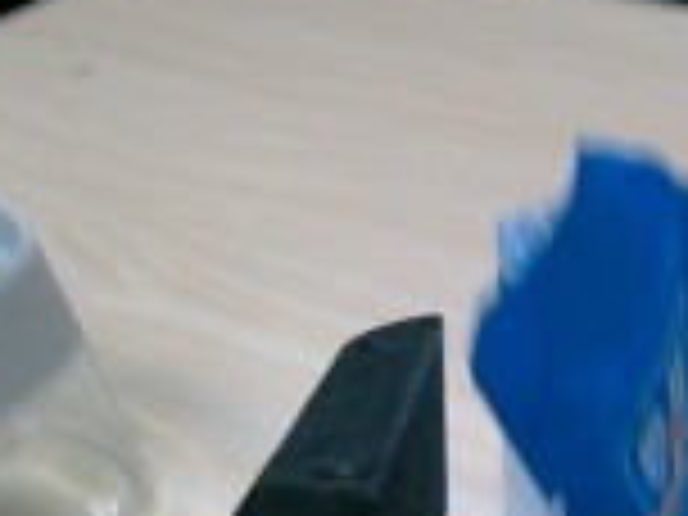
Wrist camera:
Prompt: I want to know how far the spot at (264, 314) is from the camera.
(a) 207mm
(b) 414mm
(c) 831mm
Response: b

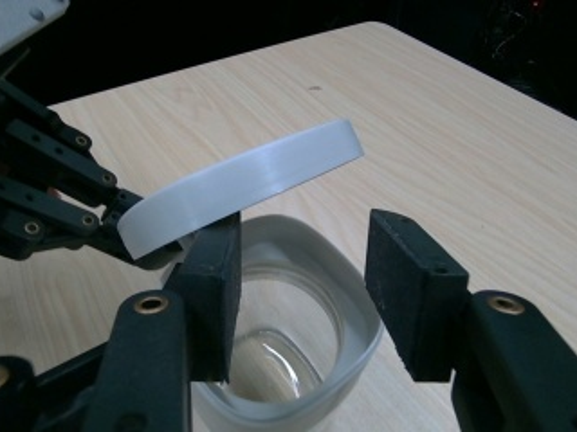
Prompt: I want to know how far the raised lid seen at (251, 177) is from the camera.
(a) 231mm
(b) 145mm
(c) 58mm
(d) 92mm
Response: d

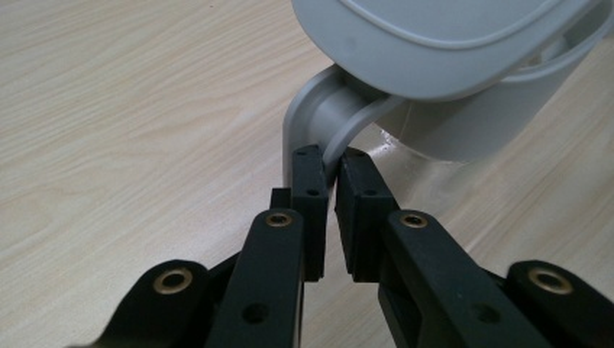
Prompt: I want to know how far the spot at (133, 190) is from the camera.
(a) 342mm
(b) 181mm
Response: b

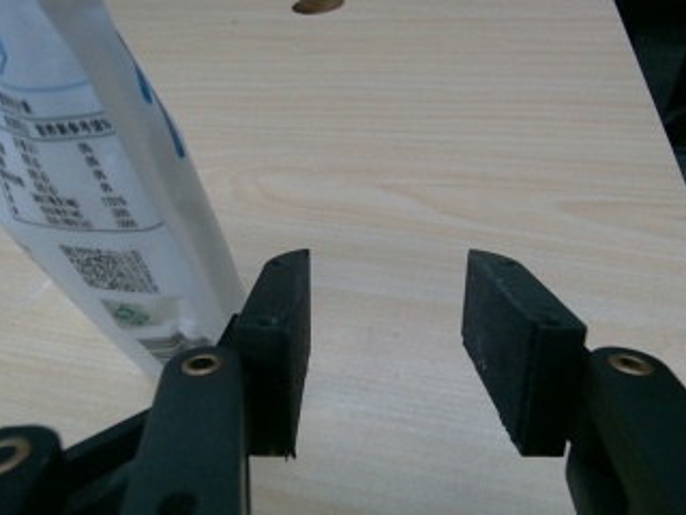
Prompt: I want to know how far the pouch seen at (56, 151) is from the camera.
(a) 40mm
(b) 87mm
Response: b

